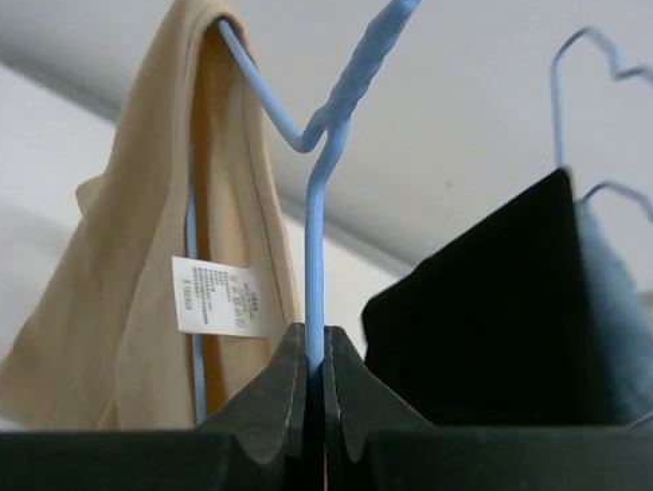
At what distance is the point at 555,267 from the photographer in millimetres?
281

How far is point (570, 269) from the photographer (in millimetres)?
272

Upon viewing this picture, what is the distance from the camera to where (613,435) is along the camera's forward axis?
0.033m

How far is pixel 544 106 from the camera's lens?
1.931ft

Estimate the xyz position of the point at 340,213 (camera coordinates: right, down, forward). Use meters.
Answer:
(0.021, -0.048, 0.796)

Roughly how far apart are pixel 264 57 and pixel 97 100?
0.932 feet

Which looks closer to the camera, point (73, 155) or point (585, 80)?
point (585, 80)

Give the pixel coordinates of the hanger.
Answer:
[328,155]

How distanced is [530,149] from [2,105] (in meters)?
0.683

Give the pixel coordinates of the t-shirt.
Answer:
(133, 289)

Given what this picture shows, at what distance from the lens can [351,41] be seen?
614mm

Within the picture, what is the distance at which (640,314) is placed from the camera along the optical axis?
0.895 ft

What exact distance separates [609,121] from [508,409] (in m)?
0.431

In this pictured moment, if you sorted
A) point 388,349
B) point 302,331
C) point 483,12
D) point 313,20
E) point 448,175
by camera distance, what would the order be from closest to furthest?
1. point 302,331
2. point 388,349
3. point 483,12
4. point 313,20
5. point 448,175

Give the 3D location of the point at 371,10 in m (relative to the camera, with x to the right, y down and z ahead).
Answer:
(0.049, -0.258, 0.583)

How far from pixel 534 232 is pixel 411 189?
0.427m

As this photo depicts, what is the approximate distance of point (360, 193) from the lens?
2.487 ft

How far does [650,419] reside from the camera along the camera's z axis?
9.12 inches

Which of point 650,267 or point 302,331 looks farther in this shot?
point 650,267
